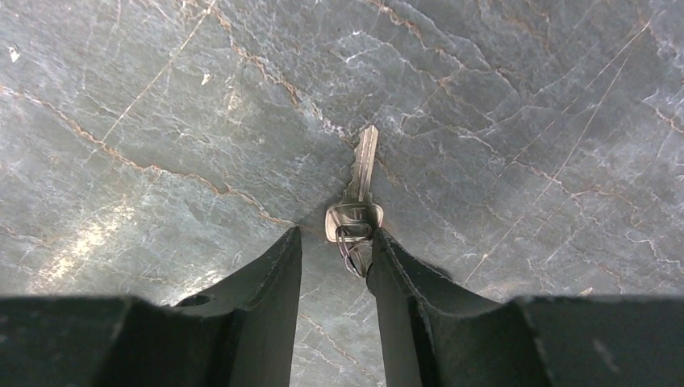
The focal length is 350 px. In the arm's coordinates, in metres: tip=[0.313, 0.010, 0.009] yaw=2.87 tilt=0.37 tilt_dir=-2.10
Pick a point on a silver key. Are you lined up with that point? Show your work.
Silver key: at (355, 214)
Going straight down, the gripper lands at: (336, 233)
Offset right in the picture ≈ 0.007 m
Offset up in the picture ≈ 0.010 m
Picture right, in the arm's axes = (cos(yaw), sin(yaw)) = (cos(2.87), sin(2.87)) = (-0.963, 0.268)
Picture up, in the arm's axes = (-sin(yaw), cos(yaw)) = (-0.268, -0.963)
Move = offset right × picture right + offset up × picture up = 0.007 × (-0.963, 0.268) + 0.010 × (-0.268, -0.963) = (-0.009, -0.008) m
New position = tip + move = (0.313, 0.010) + (-0.009, -0.008) = (0.304, 0.002) m
Length of the move = √((-0.009)² + (-0.008)²) = 0.012 m
Lined up (within 0.02 m)? 0.012 < 0.02, so yes
